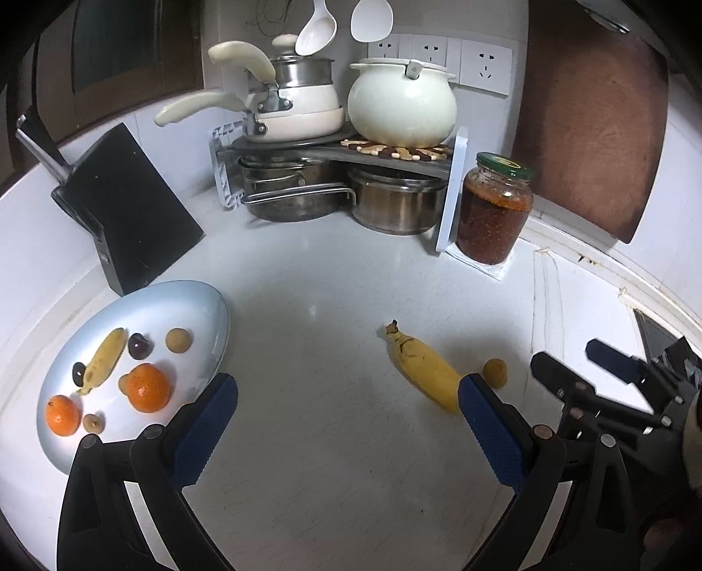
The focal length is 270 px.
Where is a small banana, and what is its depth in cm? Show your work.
Location: (430, 373)
Opposite edges: (411, 381), (437, 352)
Apparent span = sqrt((437 - 411)^2 + (381 - 352)^2) = 39 px
Physical span: about 3.3 cm
Depth = focal length * physical span / apparent span = 270 * 3.3 / 39 = 22.8 cm
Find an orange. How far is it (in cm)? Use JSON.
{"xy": [147, 387], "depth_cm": 17.5}
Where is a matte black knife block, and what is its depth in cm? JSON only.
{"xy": [140, 226], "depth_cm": 27.4}
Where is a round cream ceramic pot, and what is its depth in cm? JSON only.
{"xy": [400, 102], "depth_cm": 26.5}
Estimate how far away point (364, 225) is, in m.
0.415
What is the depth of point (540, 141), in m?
0.281
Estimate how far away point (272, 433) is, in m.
0.192
